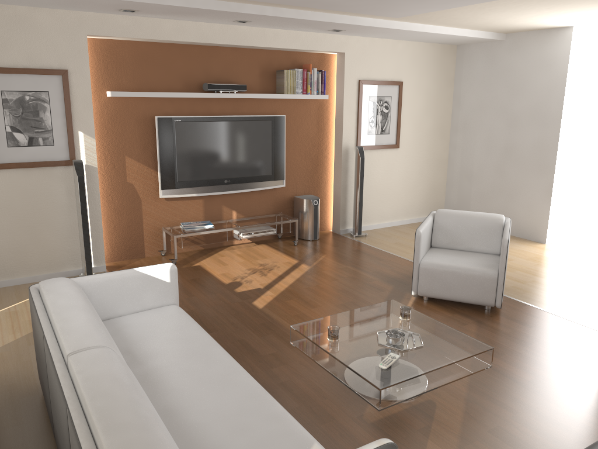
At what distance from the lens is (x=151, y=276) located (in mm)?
3424

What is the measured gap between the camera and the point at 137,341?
301 centimetres

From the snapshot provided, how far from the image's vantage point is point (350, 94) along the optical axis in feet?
21.5

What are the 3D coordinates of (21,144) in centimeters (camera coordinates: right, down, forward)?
(-253, -73, 472)

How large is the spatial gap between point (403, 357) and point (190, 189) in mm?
3588

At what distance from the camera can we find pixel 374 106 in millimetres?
6778

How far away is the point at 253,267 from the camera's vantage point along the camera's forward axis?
5.52 meters

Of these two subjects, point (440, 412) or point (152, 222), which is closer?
point (440, 412)

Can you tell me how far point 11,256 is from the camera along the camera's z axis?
4873 mm

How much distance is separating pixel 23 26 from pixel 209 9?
1.64 meters

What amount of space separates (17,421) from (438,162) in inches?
248

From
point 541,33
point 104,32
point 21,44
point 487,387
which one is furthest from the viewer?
point 541,33

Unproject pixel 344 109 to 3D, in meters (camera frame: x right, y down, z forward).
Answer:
(0.57, -1.45, 6.54)

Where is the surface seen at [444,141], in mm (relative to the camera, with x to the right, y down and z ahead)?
(2142, -1215, 7612)

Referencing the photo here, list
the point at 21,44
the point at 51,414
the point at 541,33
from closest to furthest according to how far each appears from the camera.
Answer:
the point at 51,414
the point at 21,44
the point at 541,33

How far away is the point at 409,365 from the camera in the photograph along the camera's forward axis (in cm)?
292

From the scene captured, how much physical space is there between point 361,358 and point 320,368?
1.83ft

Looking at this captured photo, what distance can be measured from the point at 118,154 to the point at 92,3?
156cm

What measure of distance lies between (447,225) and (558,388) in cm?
200

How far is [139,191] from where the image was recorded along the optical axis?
563 cm

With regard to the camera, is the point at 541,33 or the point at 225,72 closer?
the point at 225,72

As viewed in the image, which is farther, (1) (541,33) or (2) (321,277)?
(1) (541,33)

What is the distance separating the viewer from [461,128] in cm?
745
